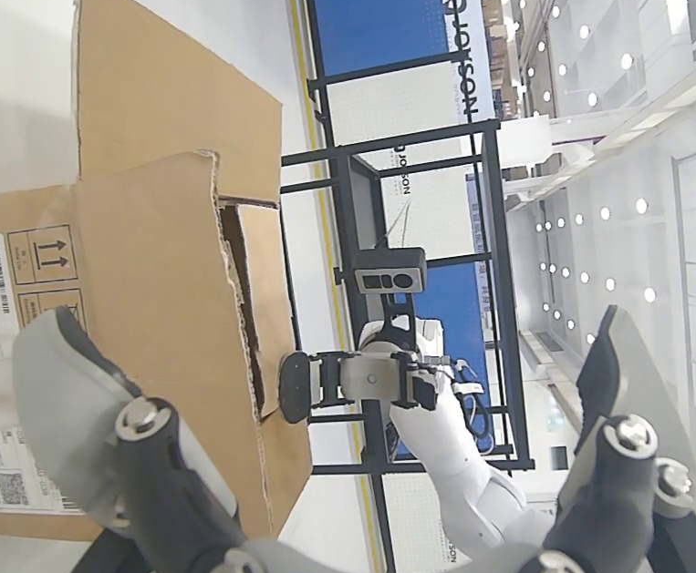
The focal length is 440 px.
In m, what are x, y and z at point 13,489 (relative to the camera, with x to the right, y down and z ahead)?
(-0.231, 0.140, 0.307)

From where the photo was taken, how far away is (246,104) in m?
0.456

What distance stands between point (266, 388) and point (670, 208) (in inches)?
222.05

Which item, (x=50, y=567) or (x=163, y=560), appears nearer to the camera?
(x=163, y=560)

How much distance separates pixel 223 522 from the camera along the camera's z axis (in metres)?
0.072

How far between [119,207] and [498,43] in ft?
18.843

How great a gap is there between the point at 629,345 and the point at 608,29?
5.865m

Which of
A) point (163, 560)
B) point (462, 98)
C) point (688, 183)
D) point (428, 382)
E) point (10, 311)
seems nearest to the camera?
point (163, 560)

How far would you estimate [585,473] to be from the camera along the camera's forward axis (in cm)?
6.9

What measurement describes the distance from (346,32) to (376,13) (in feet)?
0.834

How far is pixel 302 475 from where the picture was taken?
548 mm

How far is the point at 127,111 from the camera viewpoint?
304 mm

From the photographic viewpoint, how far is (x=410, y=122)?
316.7 cm

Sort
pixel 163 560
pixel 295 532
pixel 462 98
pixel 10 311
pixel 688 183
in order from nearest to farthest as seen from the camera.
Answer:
pixel 163 560 < pixel 10 311 < pixel 295 532 < pixel 462 98 < pixel 688 183

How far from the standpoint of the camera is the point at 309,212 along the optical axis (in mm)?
3031

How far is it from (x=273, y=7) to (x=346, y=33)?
2.046ft

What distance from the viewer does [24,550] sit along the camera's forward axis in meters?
0.370

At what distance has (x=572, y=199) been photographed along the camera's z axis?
5.858 m

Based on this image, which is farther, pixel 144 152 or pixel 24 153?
pixel 24 153

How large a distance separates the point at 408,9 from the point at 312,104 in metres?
0.957

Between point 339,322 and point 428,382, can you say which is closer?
point 428,382

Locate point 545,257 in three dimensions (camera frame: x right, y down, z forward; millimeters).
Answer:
(2859, -428, 6090)

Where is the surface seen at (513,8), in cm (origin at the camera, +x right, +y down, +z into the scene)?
(186.2, -316.8, 473.6)
